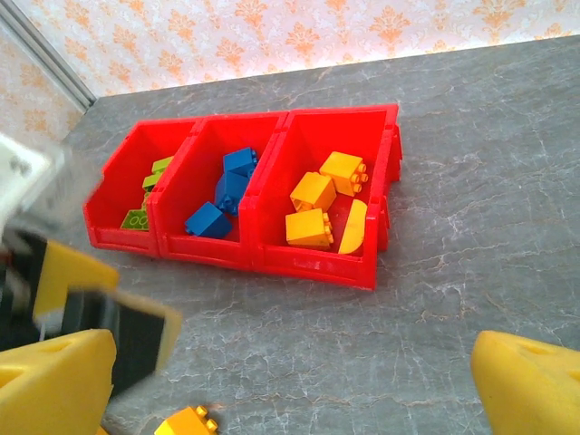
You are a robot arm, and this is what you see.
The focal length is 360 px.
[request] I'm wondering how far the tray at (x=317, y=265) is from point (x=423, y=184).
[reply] ~0.157 metres
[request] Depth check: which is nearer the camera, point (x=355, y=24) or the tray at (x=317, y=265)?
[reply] The tray at (x=317, y=265)
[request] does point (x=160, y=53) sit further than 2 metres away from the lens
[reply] Nope
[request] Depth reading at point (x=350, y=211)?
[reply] ~0.348 metres
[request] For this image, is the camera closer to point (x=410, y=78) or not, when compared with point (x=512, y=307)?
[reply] Nope
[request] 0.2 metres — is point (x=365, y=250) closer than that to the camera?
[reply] Nope
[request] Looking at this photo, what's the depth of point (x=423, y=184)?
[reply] ~0.382 metres
